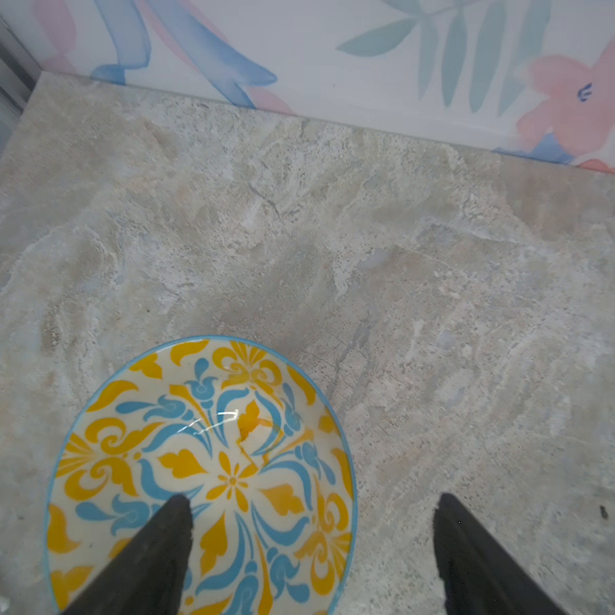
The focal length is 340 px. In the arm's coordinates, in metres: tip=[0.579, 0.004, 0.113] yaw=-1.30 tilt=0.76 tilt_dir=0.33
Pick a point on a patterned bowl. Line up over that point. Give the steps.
Patterned bowl: at (209, 421)
Where the gripper would land: (318, 477)
Offset right in the image ≈ -0.058 m
Offset up in the image ≈ 0.026 m
Image right, in the arm's axes = (cos(yaw), sin(yaw)) = (cos(-1.30), sin(-1.30)) = (0.267, -0.964)
Image up, in the arm's axes = (-sin(yaw), cos(yaw)) = (0.964, 0.267)
Move = offset right × image right + offset up × image up = -0.058 × (0.267, -0.964) + 0.026 × (0.964, 0.267) = (0.010, 0.063) m
New position = tip + move = (0.579, 0.004) + (0.010, 0.063) = (0.589, 0.067) m
Length of the move = √(0.010² + 0.063²) = 0.064 m
Lined up to begin with (within 0.02 m)? 0.064 ≥ 0.02, so no
